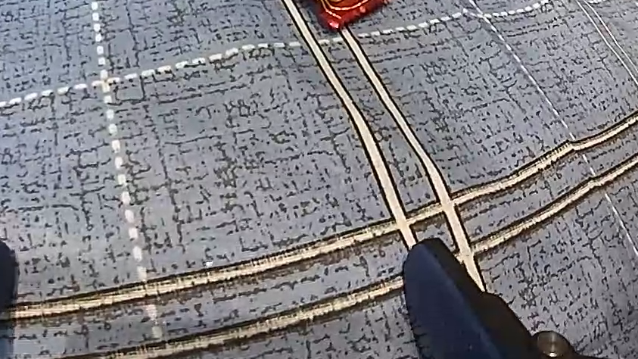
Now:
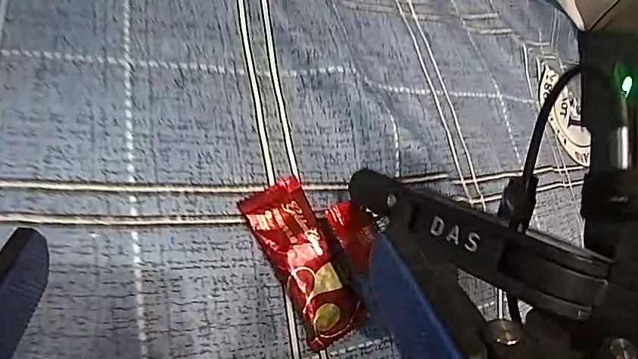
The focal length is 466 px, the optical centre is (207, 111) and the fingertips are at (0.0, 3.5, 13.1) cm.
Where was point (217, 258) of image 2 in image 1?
out of view
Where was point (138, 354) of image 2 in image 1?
[94, 55]
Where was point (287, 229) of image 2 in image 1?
out of view
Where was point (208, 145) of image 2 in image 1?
out of view
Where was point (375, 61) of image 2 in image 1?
out of view
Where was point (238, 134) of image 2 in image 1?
out of view
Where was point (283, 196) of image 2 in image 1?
out of view
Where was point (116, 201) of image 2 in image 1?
out of view
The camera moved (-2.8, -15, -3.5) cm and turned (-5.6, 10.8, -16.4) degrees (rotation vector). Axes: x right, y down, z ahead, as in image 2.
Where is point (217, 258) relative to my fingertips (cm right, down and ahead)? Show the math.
In image 1: out of view, so can't triangulate
Depth by eye ≈ 20.6 cm
Right of the camera ≈ 0.5 cm
Down from the camera ≈ 6.7 cm
From the fingertips = (right, down, depth) - fingertips = (0.5, 6.7, 20.6) - (0.0, 3.5, 13.1) = (0.5, 3.2, 7.5) cm
Would closing now pinch that exact spot? no
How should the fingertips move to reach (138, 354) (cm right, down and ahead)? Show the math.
In image 1: (94, 55)
Lens distortion: too large to triangulate
Depth by eye ≈ 17.6 cm
Right of the camera ≈ -2.9 cm
Down from the camera ≈ 10.3 cm
From the fingertips = (right, down, depth) - fingertips = (-2.9, 10.3, 17.6) - (0.0, 3.5, 13.1) = (-2.9, 6.8, 4.5) cm
Would closing now pinch that exact spot? no
